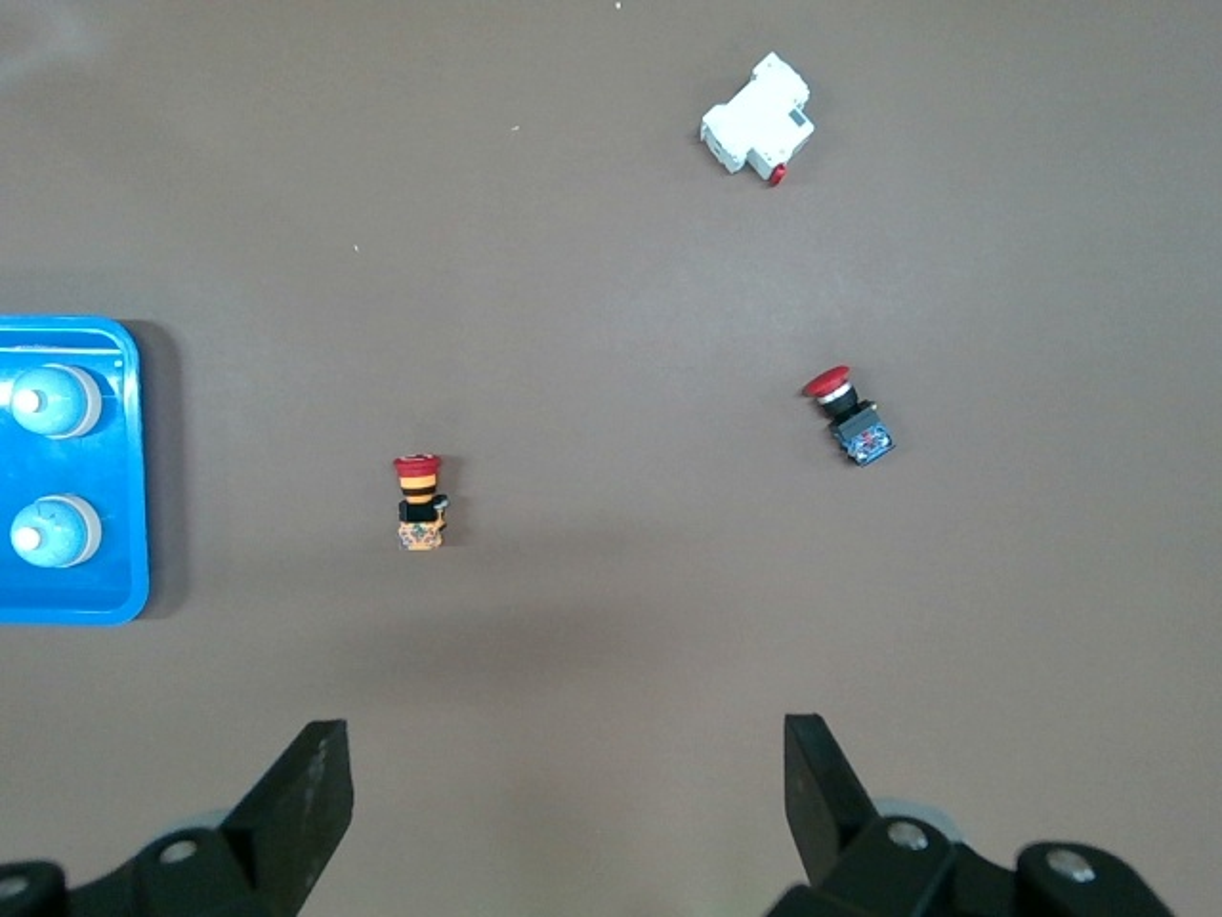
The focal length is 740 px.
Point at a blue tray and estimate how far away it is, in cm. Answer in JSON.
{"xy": [96, 467], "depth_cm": 65.0}
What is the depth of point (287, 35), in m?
0.609
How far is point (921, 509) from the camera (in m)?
0.618
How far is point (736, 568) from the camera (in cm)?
63.1
